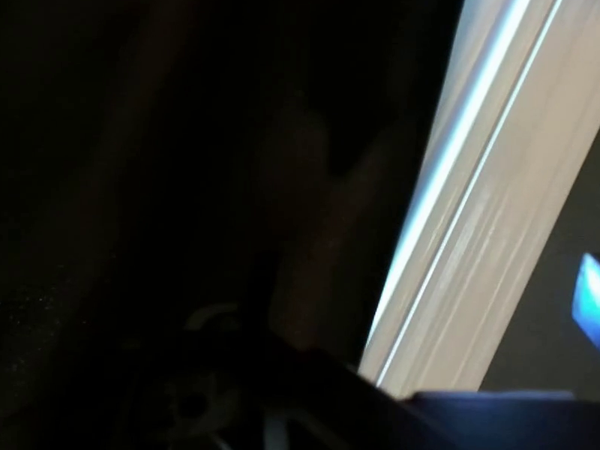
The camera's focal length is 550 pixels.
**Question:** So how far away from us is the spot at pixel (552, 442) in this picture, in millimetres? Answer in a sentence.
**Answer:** In this image, the depth of the spot at pixel (552, 442) is roughly 84 millimetres.

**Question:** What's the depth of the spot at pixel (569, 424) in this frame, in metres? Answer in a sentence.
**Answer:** The estimated depth of the spot at pixel (569, 424) from the camera is 0.088 metres.

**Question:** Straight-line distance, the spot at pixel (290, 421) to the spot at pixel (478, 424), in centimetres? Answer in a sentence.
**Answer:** The straight-line distance between the spot at pixel (290, 421) and the spot at pixel (478, 424) is 3.1 centimetres.

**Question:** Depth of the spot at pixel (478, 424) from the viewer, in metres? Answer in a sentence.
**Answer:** The z-distance from the camera to the spot at pixel (478, 424) is 0.088 metres.

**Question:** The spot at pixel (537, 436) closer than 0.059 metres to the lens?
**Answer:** no

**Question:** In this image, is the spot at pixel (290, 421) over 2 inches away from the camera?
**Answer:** yes

